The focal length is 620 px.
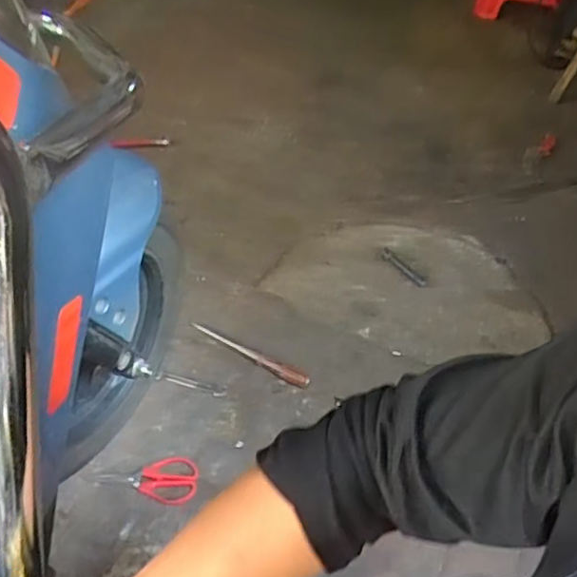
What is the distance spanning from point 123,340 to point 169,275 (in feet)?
0.66

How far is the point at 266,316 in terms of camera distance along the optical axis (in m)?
1.24

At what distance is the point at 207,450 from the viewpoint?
1002 mm

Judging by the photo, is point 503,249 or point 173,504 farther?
point 503,249

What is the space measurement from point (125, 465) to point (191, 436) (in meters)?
0.11

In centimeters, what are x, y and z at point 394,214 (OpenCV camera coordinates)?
(25.4, -17.9, 150.4)

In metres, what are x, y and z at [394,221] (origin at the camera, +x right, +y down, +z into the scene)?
(0.252, -0.161, 1.489)

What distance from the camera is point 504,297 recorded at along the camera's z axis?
4.415ft

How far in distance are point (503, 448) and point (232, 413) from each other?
0.79 m

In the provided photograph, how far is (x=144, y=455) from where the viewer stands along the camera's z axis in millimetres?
996

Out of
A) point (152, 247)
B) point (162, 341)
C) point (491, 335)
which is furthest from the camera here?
point (491, 335)

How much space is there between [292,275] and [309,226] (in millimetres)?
169

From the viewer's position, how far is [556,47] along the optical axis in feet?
6.62

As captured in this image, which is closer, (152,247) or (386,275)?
(152,247)

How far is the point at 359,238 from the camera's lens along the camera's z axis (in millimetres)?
1431

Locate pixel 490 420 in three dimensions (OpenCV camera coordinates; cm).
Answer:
(10.9, 7.1, 33.5)

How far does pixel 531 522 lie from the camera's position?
1.022 ft

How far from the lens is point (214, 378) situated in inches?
43.98

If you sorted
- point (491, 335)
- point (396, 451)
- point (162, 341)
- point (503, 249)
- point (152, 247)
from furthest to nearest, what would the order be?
1. point (503, 249)
2. point (491, 335)
3. point (162, 341)
4. point (152, 247)
5. point (396, 451)

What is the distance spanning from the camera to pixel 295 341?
1189 mm

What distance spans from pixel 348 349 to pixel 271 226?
1.269 ft

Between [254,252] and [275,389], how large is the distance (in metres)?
0.36

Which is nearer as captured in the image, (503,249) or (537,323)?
(537,323)
